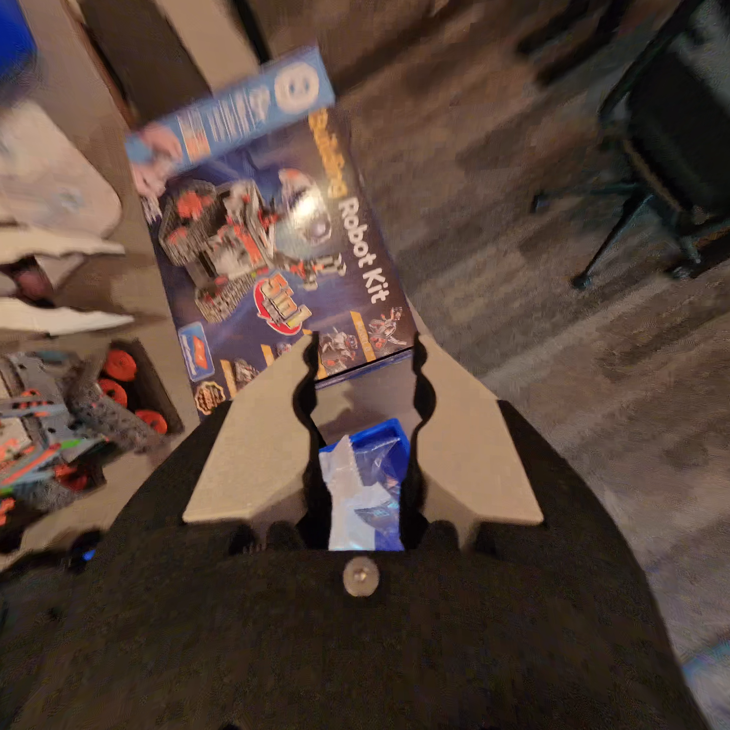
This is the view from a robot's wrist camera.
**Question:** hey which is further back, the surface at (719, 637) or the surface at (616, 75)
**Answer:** surface at (616, 75)

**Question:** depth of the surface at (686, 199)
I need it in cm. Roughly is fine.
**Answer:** 87

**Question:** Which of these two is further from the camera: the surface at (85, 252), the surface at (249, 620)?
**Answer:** surface at (85, 252)

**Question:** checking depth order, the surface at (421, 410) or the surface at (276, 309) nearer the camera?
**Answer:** surface at (421, 410)

